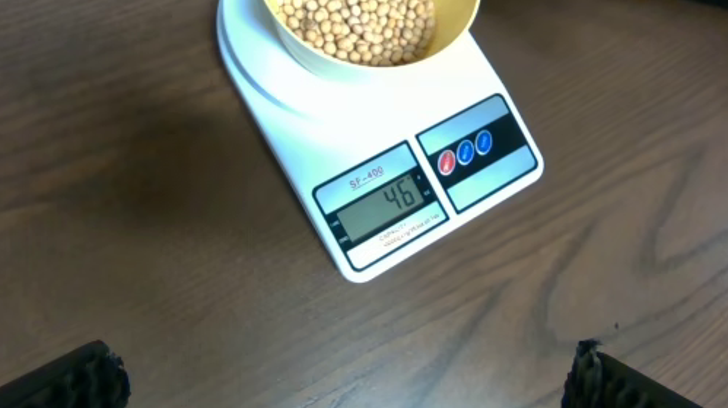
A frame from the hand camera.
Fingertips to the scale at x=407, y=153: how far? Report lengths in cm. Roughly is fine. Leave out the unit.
21
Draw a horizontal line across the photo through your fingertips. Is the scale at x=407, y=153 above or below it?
above
